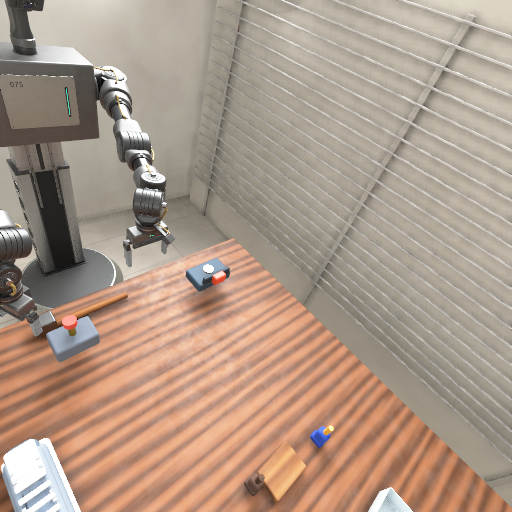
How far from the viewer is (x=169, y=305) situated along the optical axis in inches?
48.19

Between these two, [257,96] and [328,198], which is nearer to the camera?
[328,198]

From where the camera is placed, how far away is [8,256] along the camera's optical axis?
692 millimetres

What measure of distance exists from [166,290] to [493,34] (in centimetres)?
156.8

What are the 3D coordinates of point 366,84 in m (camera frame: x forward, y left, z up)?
(1.499, -0.536, 0.832)

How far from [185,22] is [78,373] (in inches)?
84.89

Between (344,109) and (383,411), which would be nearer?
(383,411)

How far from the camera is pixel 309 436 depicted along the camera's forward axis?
100.8 cm

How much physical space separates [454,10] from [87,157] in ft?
7.133

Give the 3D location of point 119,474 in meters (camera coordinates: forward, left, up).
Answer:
(0.815, 0.360, -0.577)

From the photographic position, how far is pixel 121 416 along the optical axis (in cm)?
91.1

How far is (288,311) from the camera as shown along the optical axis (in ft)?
4.462

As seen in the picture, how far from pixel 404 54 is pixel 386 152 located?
41.0 cm

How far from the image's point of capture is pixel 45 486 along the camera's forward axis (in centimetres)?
67.0

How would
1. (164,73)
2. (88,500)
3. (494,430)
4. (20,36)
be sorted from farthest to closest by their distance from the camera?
(164,73) > (494,430) > (20,36) > (88,500)

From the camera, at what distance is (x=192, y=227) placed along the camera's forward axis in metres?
2.726

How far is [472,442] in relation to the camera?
5.662 feet

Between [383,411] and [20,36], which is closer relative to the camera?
[20,36]

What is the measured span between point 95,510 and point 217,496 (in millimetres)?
301

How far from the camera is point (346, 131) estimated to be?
164.9cm

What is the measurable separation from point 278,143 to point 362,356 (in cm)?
152.5

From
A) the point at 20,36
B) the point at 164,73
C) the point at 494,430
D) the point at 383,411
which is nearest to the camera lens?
the point at 20,36

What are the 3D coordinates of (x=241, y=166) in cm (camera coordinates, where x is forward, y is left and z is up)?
(227.4, 10.7, 65.9)
